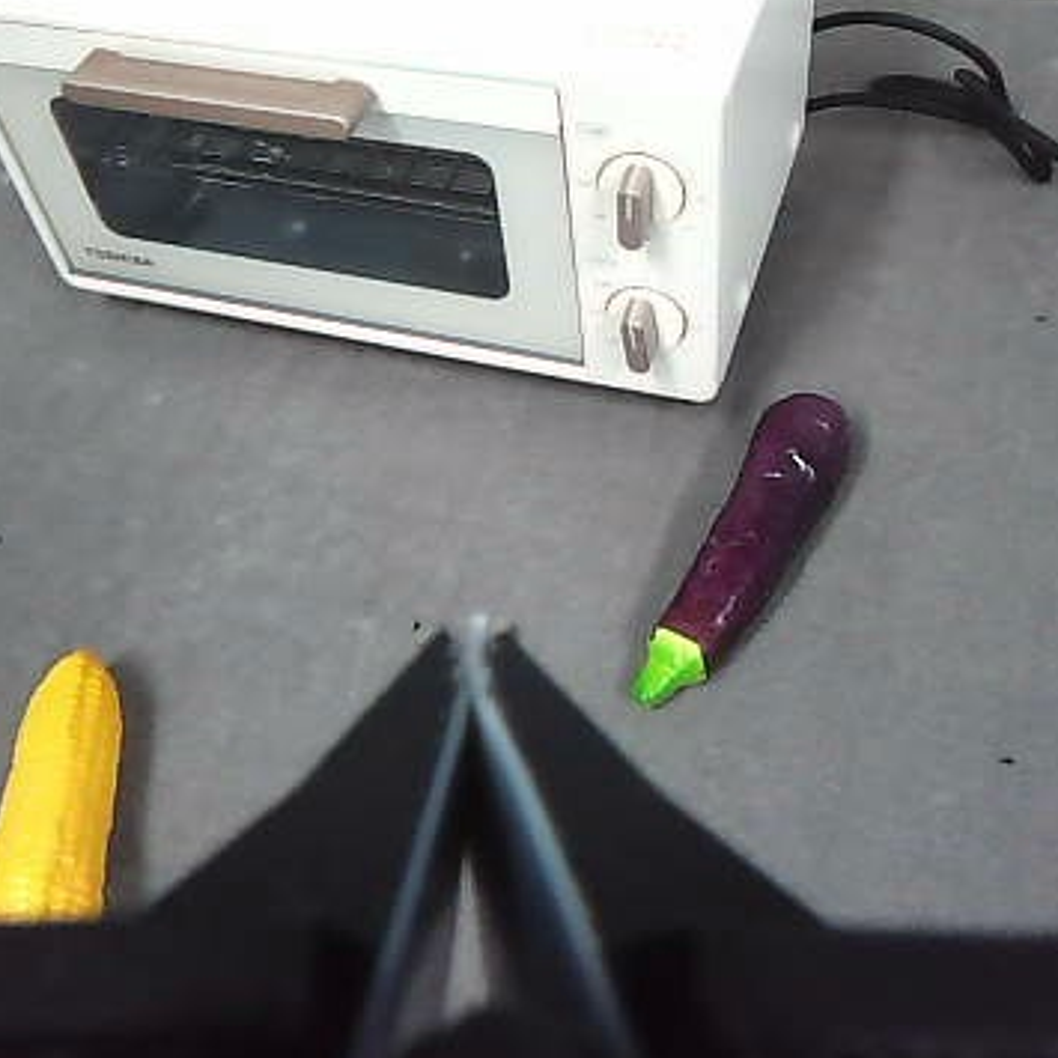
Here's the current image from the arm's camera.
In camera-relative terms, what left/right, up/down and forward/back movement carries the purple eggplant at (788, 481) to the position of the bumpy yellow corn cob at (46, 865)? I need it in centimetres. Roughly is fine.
29 to the left, 14 down, 8 back
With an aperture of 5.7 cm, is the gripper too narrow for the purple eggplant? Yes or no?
no
